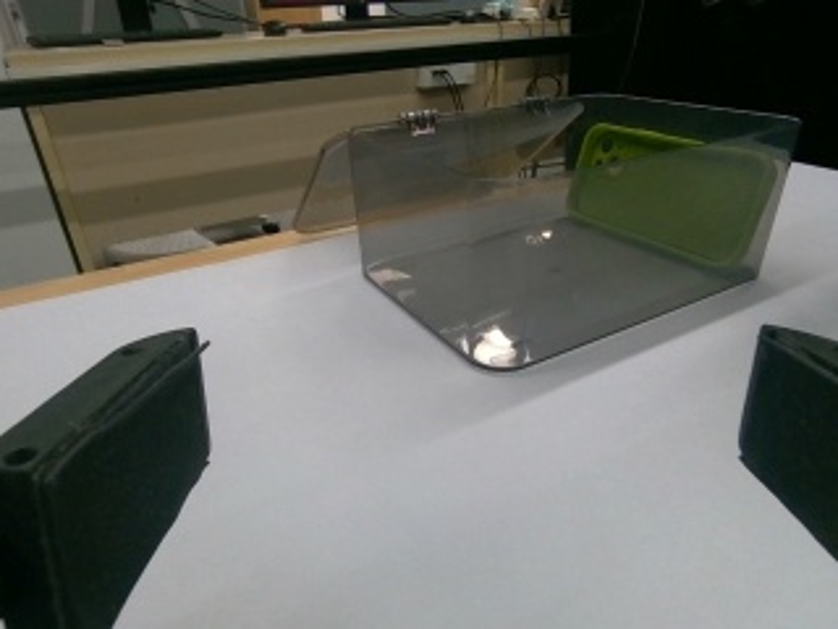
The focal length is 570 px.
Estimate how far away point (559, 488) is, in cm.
21.6
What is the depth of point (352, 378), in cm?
28.8
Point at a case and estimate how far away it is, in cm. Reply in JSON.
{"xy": [564, 216], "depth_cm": 26.0}
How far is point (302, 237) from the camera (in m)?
0.485
